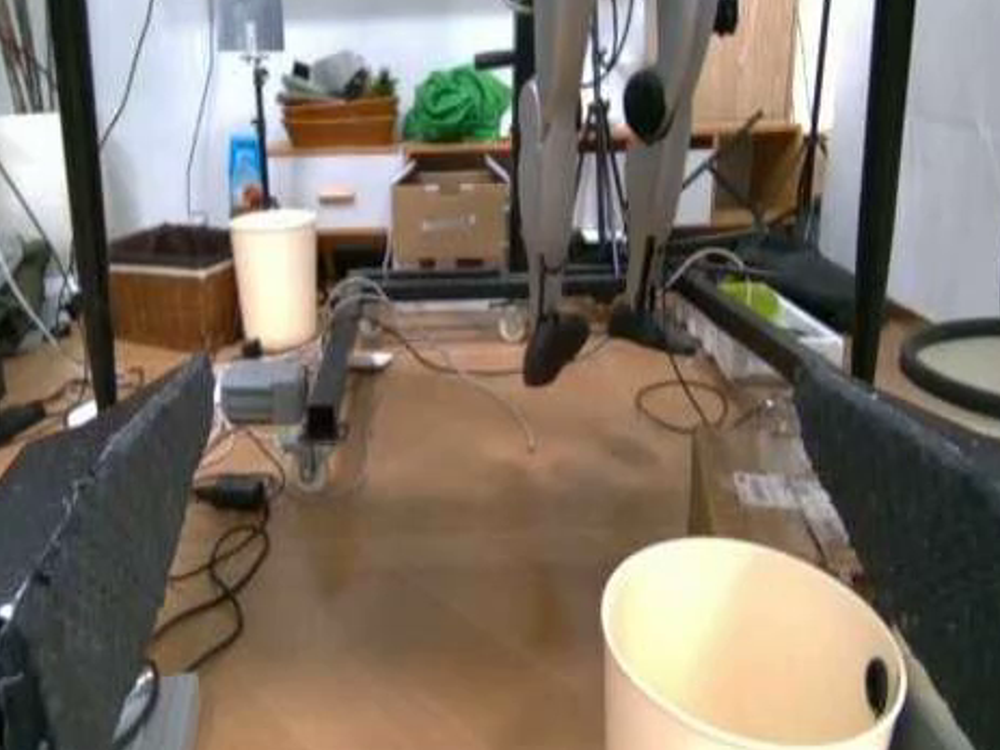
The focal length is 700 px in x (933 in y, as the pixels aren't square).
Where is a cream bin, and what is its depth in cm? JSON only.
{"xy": [748, 714], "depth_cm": 66.1}
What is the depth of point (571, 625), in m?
1.015
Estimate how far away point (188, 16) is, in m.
2.563
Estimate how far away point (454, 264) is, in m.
2.237
